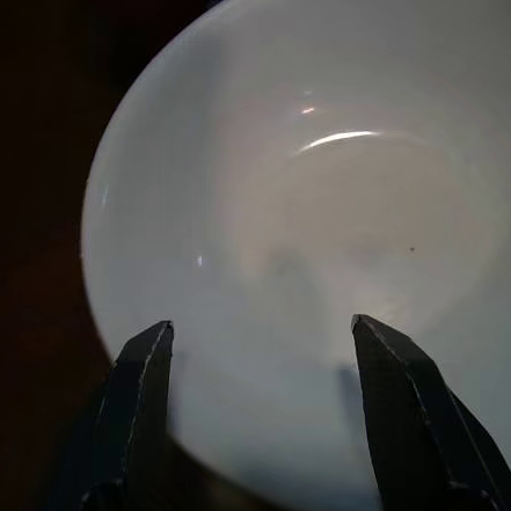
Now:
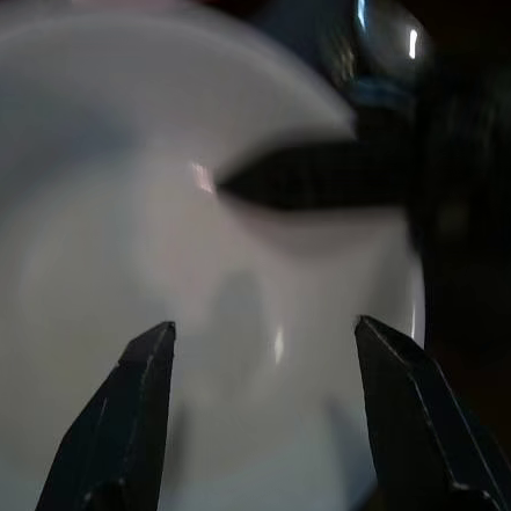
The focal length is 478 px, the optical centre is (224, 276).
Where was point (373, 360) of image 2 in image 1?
on the gripper
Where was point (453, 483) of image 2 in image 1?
on the gripper
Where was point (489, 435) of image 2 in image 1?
on the gripper
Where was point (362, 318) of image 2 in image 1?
on the gripper
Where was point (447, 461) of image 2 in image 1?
on the gripper
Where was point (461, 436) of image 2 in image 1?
on the gripper
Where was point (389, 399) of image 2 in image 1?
on the gripper
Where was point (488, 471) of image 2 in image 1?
on the gripper
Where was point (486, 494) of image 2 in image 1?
on the gripper
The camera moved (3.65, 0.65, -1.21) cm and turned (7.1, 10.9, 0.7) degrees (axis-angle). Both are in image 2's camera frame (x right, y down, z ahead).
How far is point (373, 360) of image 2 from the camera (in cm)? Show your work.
Same point in image 1: it moves with the camera, so can't triangulate
Depth by eye ≈ 9.8 cm
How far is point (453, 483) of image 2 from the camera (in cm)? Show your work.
Same point in image 1: it moves with the camera, so can't triangulate
Depth by eye ≈ 6.5 cm
